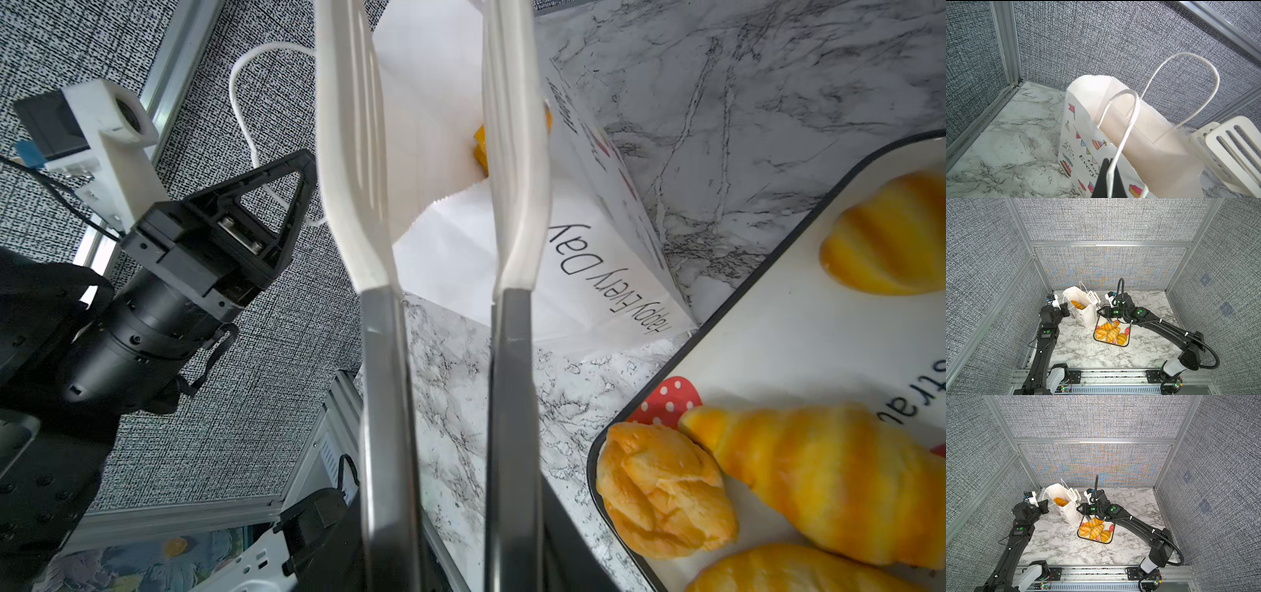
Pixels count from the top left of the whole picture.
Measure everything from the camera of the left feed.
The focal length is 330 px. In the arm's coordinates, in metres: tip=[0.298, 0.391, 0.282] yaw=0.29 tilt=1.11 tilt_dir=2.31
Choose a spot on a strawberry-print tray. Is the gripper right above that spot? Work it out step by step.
Strawberry-print tray: pixel (767, 334)
Where the gripper would land: (667, 475)
Offset right in the image ≈ 0.081 m
Offset up in the image ≈ 0.091 m
Image right, in the arm's axes = (cos(yaw), sin(yaw)) = (cos(0.29), sin(0.29)) = (0.958, 0.286)
Image up, in the arm's axes = (-sin(yaw), cos(yaw)) = (-0.286, 0.958)
Move = offset right * image right + offset up * image up = 0.081 * (0.958, 0.286) + 0.091 * (-0.286, 0.958) = (0.052, 0.110) m
Target = tip + move = (0.298, 0.391) + (0.052, 0.110) = (0.350, 0.501) m
Distance to move = sqrt(0.052^2 + 0.110^2) = 0.122 m
Lined up (within 0.02 m)? 0.122 >= 0.02, so no
